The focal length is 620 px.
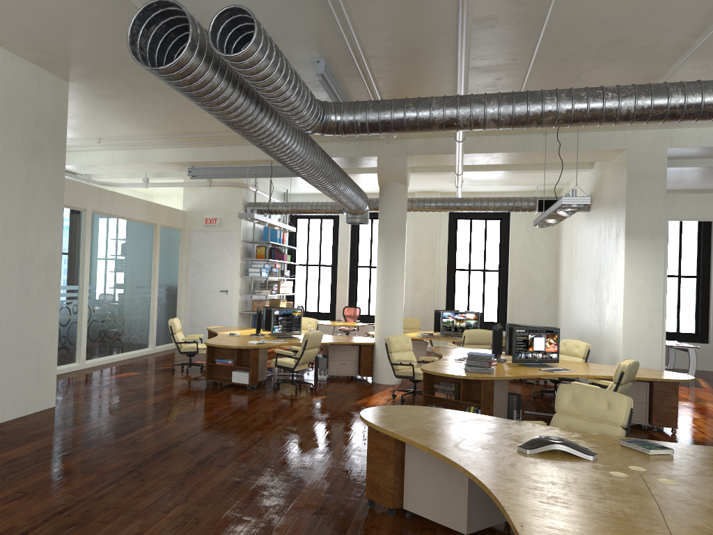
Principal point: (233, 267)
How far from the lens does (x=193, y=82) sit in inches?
189

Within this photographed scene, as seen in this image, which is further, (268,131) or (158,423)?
(158,423)

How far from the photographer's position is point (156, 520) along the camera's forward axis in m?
4.67

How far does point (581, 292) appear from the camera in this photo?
1312 cm

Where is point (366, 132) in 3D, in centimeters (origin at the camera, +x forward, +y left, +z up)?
(630, -136, 138)

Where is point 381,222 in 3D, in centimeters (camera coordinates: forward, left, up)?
(1147, -275, 83)

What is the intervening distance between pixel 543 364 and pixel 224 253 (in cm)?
836

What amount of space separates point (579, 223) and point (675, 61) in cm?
728

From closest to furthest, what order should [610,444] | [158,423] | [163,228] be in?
[610,444], [158,423], [163,228]

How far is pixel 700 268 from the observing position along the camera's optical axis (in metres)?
15.5

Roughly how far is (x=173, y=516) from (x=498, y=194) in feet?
48.8

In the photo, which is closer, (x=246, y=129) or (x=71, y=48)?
(x=246, y=129)

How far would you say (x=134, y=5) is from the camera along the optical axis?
19.6 feet

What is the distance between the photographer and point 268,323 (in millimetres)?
12359

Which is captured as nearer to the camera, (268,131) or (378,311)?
(268,131)

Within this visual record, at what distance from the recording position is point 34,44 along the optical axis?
280 inches

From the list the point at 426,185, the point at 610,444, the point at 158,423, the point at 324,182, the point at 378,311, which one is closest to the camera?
the point at 610,444

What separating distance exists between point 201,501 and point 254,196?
1139 cm

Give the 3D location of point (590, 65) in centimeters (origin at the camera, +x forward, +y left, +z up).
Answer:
(707, -409, 232)

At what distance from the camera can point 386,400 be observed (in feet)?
32.1

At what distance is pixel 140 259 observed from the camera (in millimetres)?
13905

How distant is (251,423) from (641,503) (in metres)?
5.01

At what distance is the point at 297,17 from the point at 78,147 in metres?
7.72
